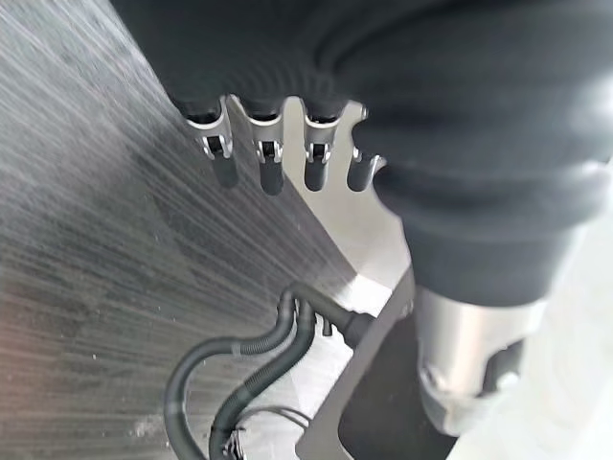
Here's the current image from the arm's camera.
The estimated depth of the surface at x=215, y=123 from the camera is 12.2 centimetres.
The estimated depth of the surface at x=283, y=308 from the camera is 61.4 centimetres.
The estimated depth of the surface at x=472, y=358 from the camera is 6.6 centimetres.
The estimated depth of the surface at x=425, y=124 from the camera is 5.0 centimetres.
